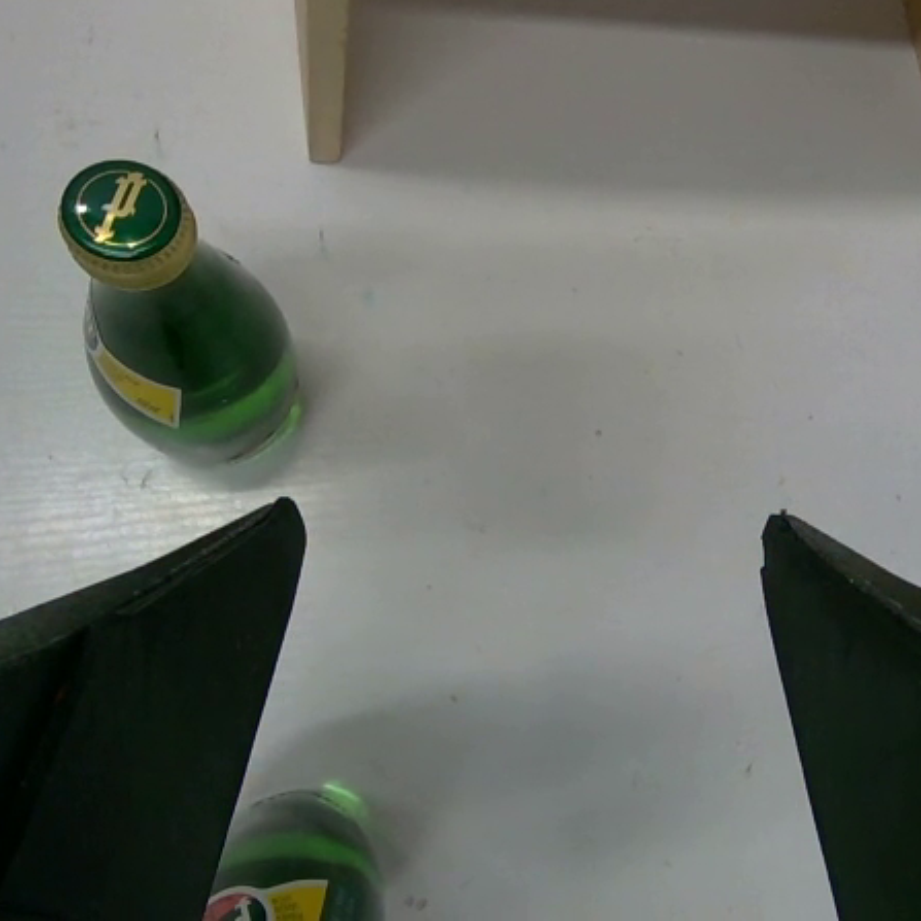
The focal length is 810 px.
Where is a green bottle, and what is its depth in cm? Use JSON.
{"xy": [184, 334], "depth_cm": 22.9}
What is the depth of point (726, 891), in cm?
37.8
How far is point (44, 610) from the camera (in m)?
0.094
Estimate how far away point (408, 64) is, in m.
0.414
